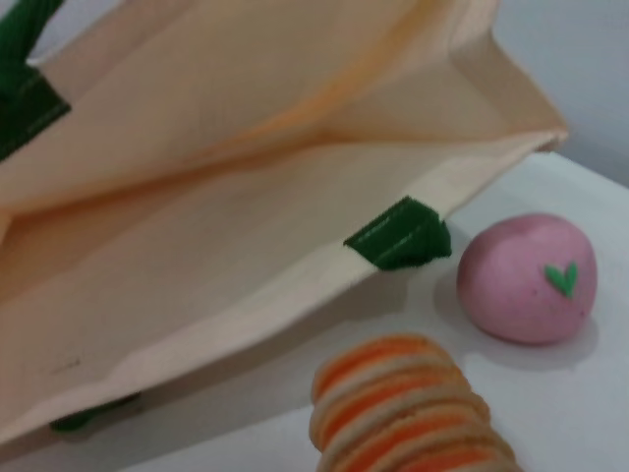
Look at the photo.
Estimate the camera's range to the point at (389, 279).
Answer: roughly 36.0 centimetres
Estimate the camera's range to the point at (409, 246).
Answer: roughly 28.1 centimetres
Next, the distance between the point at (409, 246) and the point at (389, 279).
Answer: roughly 8.2 centimetres
